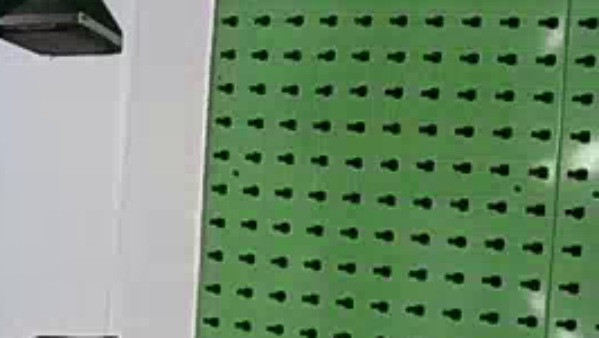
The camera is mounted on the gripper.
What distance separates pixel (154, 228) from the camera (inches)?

24.0

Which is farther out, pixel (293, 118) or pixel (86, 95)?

pixel (293, 118)

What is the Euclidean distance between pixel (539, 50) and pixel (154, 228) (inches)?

21.4

